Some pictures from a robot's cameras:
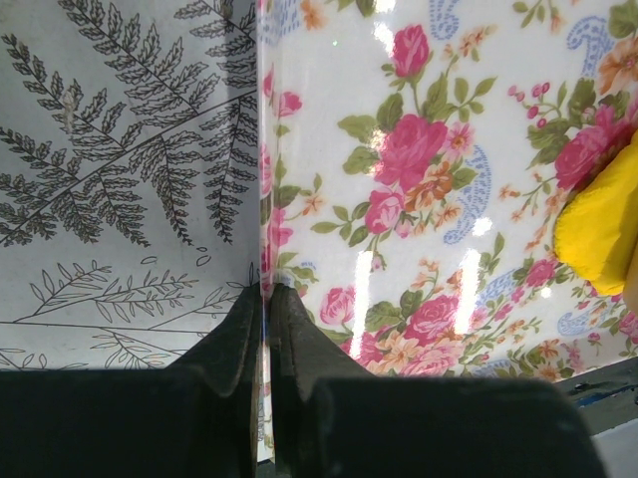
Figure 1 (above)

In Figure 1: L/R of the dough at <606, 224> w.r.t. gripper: right
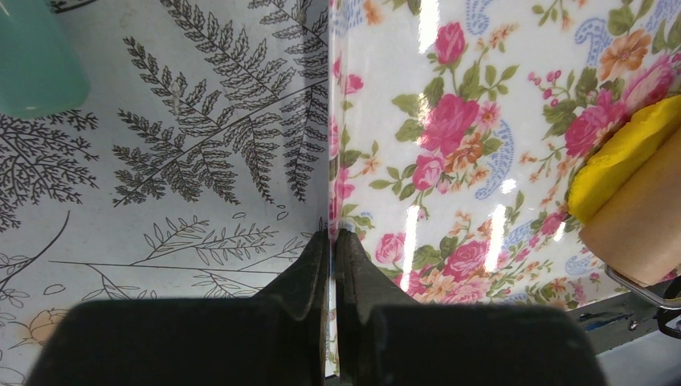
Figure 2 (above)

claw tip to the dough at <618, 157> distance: 14.6 cm
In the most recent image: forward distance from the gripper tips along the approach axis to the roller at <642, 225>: 1.4 cm
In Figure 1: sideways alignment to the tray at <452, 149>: 6.0 cm right
